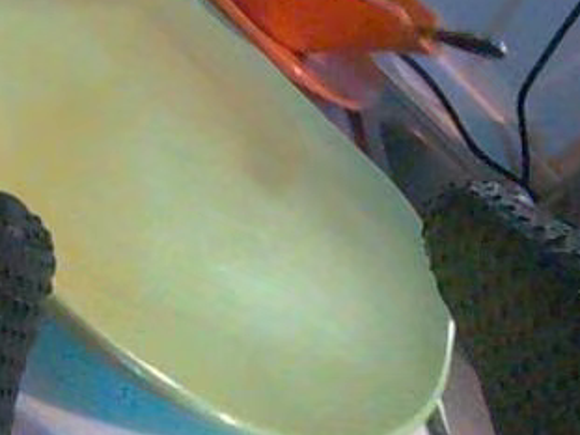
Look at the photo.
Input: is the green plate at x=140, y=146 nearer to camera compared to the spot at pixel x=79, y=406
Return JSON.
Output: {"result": false}
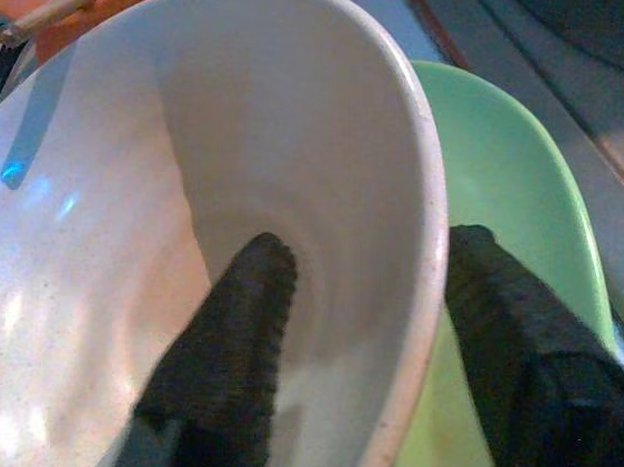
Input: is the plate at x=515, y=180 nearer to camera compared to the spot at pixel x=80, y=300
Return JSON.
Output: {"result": true}
